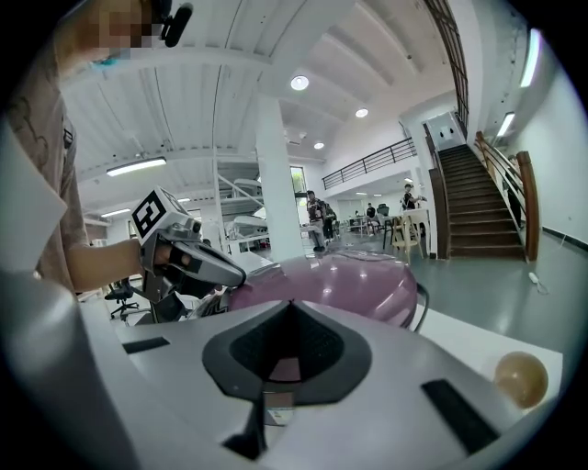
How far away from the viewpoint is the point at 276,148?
4.184ft

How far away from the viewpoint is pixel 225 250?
1238mm

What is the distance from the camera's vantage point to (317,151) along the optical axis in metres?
7.528

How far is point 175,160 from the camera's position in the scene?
6.656ft

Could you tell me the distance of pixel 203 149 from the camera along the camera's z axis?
2264 mm

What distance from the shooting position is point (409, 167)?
4227mm

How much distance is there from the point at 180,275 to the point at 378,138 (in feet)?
25.557

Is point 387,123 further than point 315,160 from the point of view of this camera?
No

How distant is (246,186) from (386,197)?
7.861 meters

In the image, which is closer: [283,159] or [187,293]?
[187,293]

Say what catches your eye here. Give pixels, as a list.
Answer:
- dome (349, 280)

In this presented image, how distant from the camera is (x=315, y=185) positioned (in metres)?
7.897

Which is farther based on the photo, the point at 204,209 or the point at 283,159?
the point at 204,209

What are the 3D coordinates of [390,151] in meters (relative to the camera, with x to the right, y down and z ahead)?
(4.181, -3.512, 4.827)

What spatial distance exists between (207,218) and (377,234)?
22.940ft

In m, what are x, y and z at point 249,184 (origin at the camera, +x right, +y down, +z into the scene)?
(-0.486, -0.520, 1.434)

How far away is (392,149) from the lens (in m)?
4.819

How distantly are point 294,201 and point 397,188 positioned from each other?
25.022ft
